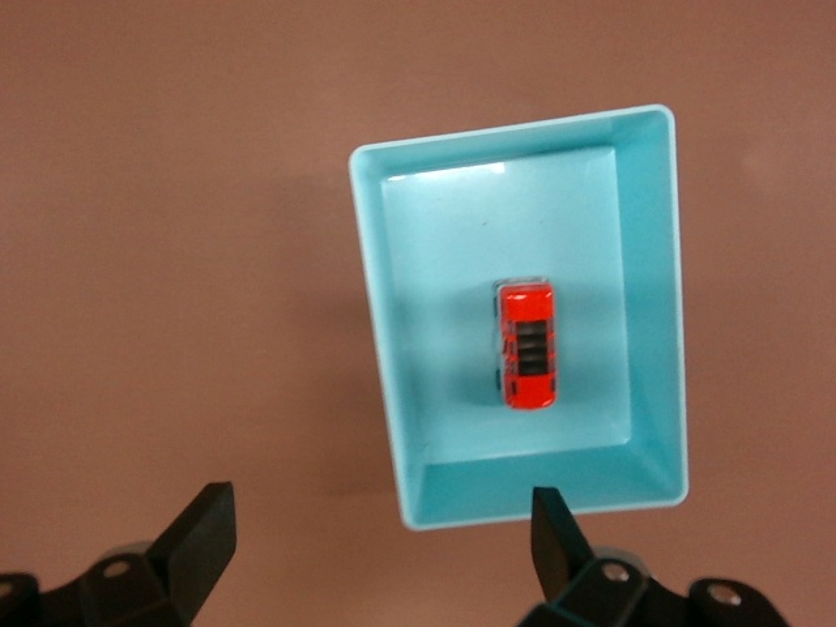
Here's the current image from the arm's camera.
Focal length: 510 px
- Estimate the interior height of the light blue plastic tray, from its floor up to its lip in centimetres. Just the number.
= 9.9
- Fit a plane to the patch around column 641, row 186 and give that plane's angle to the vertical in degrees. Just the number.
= 4
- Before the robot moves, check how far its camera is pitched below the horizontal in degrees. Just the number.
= 80
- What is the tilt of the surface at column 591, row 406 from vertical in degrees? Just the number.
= 89
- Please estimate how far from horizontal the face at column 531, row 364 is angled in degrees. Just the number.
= 2
